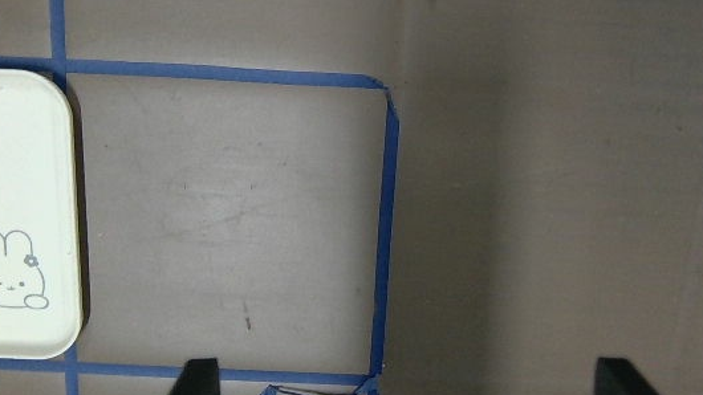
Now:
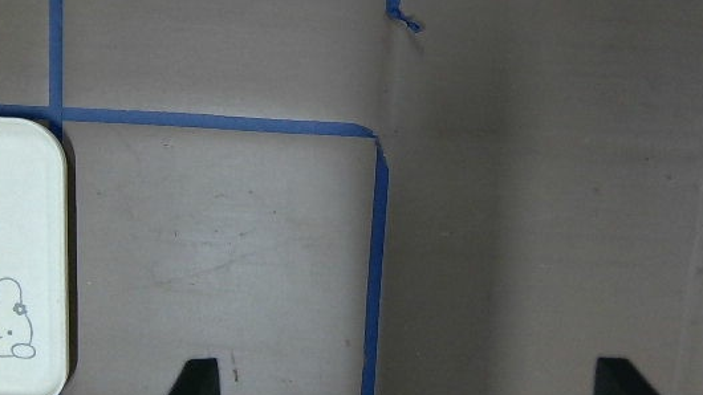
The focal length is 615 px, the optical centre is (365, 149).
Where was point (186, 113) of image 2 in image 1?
[193, 64]
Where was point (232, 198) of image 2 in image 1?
[242, 150]
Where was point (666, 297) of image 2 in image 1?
[671, 246]
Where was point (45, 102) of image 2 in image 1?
[48, 54]
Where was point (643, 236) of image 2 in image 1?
[652, 187]
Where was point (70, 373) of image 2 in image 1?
[84, 322]
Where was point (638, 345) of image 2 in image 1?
[642, 292]
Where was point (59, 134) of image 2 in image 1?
[63, 86]
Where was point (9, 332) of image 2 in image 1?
[21, 283]
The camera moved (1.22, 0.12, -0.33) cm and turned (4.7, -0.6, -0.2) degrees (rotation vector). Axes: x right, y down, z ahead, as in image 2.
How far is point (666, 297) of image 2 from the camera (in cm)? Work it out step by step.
Match in image 1: (671, 246)
Lens distortion: small
Corrected for the turn = (671, 246) rotated by (-4.7, 0.6, 0.2) degrees = (684, 300)
Parallax in x = 684 - 666 = 18 px
Pixels from centre = 684 - 365 = 319 px
Depth = (focal length * move right - pixels from centre * move ahead) / parallax = (615 * 1.22 - 319 * (-0.33)) / 18 = (750.3 - (-105.27)) / 18 = 855.57 / 18 = 47.5 cm
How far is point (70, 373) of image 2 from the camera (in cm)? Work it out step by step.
Match in image 1: (84, 322)
Lens distortion: small
Corrected for the turn = (84, 322) rotated by (-4.7, 0.6, 0.2) degrees = (84, 376)
Parallax in x = 84 - 70 = 14 px
Pixels from centre = 84 - 365 = -281 px
Depth = (focal length * move right - pixels from centre * move ahead) / parallax = (615 * 1.22 - (-281) * (-0.33)) / 14 = (750.3 - 92.73) / 14 = 657.57 / 14 = 47.0 cm
